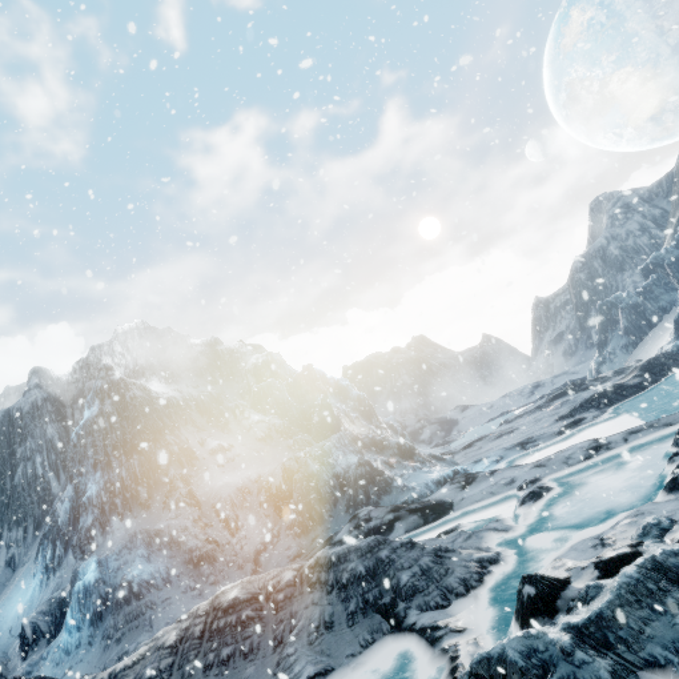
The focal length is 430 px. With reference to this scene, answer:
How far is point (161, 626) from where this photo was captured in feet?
57.1

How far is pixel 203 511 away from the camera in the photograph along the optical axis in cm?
2626

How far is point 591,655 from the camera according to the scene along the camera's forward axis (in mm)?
4921

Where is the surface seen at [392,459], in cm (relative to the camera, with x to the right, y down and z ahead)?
(325, 754, 2635)

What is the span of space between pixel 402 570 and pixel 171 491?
21950 millimetres

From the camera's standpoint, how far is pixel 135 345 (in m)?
49.0

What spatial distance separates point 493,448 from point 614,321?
28.2 metres

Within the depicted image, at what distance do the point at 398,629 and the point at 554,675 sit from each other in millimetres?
4200

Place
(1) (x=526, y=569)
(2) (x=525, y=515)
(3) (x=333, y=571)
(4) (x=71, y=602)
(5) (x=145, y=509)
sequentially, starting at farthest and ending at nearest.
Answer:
(5) (x=145, y=509), (4) (x=71, y=602), (2) (x=525, y=515), (3) (x=333, y=571), (1) (x=526, y=569)

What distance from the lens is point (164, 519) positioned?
83.4 ft

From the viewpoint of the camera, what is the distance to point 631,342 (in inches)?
1705

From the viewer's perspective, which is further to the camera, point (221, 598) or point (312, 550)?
point (312, 550)

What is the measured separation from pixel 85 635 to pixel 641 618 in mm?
22603

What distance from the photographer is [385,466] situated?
25118mm

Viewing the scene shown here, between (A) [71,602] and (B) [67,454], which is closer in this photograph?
(A) [71,602]

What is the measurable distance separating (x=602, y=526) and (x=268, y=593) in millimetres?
8586

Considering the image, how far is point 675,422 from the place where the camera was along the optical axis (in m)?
14.4

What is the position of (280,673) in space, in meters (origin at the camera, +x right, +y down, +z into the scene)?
(-1.20, 6.73, 8.51)

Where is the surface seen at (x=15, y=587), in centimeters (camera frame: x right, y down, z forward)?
(-2312, 1776, 3029)

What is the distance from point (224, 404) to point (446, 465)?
2544 centimetres

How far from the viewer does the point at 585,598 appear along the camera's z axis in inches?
237

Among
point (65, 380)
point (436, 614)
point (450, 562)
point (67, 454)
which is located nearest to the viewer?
point (436, 614)

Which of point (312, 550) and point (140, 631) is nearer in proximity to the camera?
point (140, 631)
